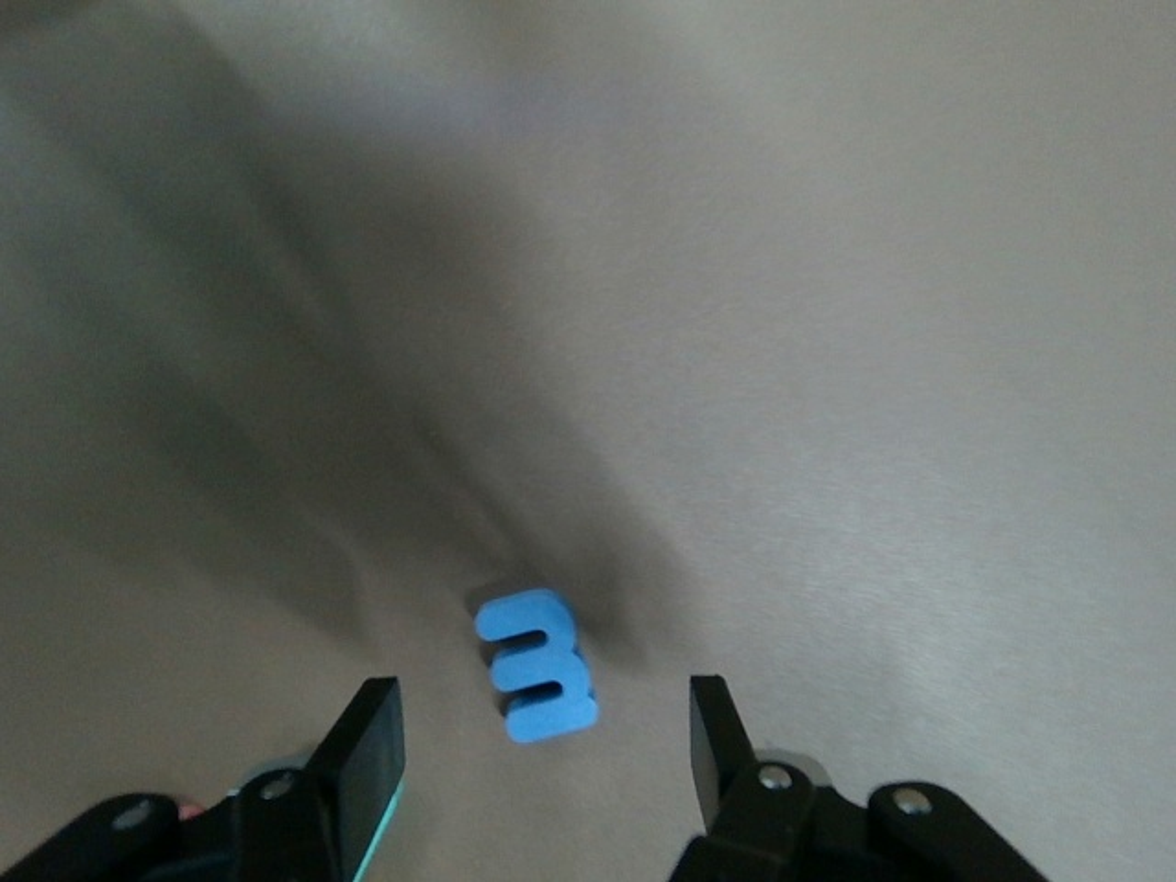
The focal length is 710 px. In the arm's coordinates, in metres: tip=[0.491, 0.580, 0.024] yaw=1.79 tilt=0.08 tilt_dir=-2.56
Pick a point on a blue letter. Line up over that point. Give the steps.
Blue letter: at (539, 666)
Where the gripper would land: (551, 673)
Gap right in the picture ~ -0.004 m
Gap up in the picture ~ 0.002 m
Picture right, in the arm's axes = (cos(yaw), sin(yaw)) = (cos(1.79), sin(1.79)) = (-0.217, 0.976)
Picture up, in the arm's axes = (-sin(yaw), cos(yaw)) = (-0.976, -0.217)
Move = gap right * picture right + gap up * picture up = -0.004 * (-0.217, 0.976) + 0.002 * (-0.976, -0.217) = (-0.001, -0.004) m
Goal = tip + move = (0.491, 0.580) + (-0.001, -0.004) = (0.490, 0.576) m
Length of the move = sqrt((-0.001)**2 + (-0.004)**2) = 0.004 m
Lined up before the move (within 0.02 m)? 0.004 < 0.02, so yes
